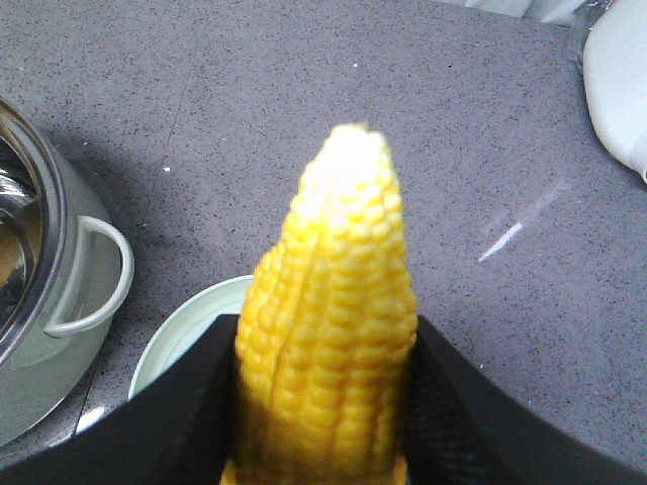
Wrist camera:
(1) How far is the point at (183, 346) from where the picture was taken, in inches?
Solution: 15.6 in
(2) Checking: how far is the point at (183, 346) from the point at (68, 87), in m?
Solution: 0.277 m
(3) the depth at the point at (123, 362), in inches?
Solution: 15.4 in
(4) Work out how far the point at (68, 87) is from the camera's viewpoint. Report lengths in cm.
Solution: 48.0 cm
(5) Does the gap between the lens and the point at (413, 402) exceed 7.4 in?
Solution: no
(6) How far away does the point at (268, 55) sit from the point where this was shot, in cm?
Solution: 52.1 cm
